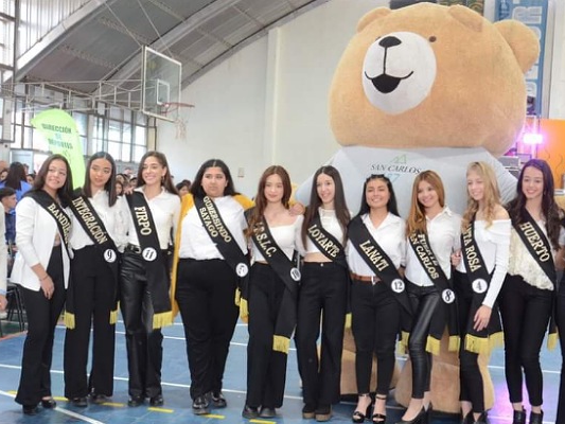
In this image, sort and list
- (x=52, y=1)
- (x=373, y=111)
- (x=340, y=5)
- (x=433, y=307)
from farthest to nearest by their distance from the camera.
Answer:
(x=340, y=5)
(x=52, y=1)
(x=373, y=111)
(x=433, y=307)

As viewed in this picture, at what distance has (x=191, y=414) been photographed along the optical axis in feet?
12.1

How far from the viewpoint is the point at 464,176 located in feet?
12.4

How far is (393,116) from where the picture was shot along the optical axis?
386 centimetres

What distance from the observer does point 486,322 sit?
3.18 meters

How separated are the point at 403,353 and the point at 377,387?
233 mm

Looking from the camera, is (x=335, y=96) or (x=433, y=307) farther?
(x=335, y=96)

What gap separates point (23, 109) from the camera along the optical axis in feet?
49.4

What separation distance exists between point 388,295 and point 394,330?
0.64 feet

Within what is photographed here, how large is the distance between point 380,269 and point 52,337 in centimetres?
193

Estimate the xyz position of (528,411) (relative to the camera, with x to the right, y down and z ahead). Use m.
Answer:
(1.54, 1.25, 3.93)

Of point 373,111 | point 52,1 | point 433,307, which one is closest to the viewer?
point 433,307

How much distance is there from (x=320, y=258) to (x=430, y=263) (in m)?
0.59

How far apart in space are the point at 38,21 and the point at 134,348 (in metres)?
12.6

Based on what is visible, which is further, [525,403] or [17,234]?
[525,403]

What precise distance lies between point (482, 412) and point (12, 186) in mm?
4987

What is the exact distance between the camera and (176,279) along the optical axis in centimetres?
362

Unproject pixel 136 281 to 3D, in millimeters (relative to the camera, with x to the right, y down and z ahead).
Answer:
(-836, 397, 3660)

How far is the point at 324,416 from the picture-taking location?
11.8 feet

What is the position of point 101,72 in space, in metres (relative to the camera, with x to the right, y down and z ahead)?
(-4.62, -3.56, 16.35)

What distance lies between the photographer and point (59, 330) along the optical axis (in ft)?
19.8

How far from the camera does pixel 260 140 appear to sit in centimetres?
1839
